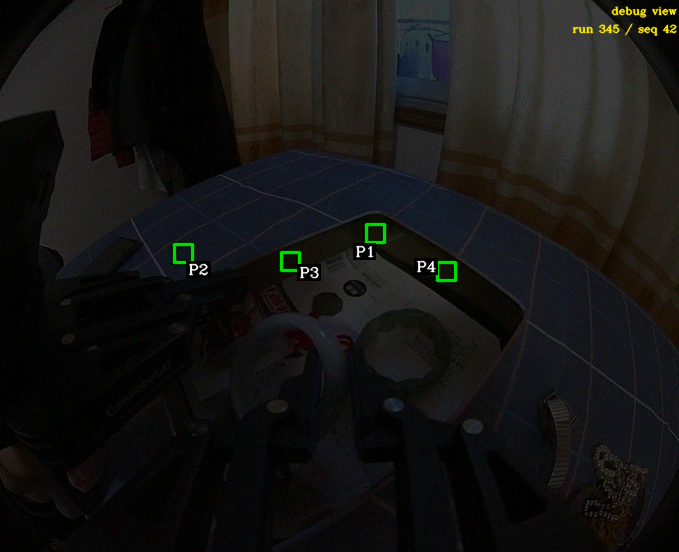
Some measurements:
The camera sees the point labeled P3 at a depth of 193 millimetres.
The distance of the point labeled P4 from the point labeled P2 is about 261 millimetres.
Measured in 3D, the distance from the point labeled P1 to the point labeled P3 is 84 millimetres.
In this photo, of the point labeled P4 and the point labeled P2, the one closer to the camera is the point labeled P4.
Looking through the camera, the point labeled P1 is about 228 millimetres away.
